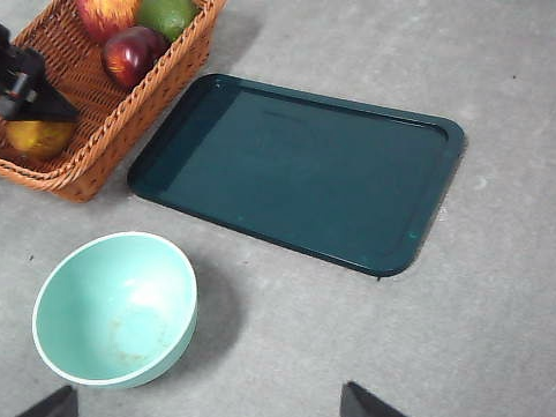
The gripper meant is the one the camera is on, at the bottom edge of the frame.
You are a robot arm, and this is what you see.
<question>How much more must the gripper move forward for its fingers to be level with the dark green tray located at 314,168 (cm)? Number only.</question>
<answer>34.9</answer>
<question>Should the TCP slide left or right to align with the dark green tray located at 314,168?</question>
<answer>right</answer>
